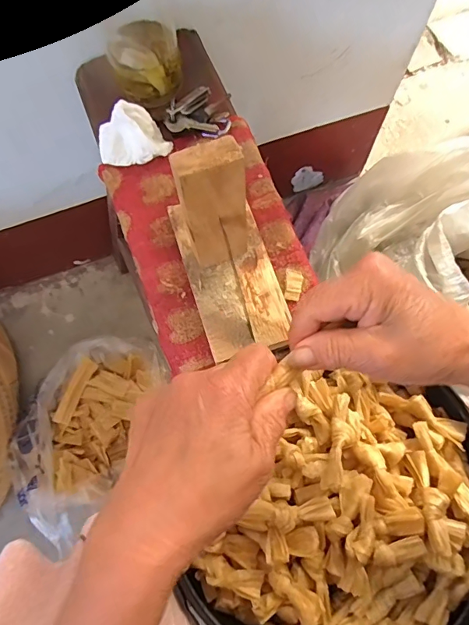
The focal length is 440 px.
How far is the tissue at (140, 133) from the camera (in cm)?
40.1
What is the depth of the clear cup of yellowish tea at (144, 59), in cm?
42.6
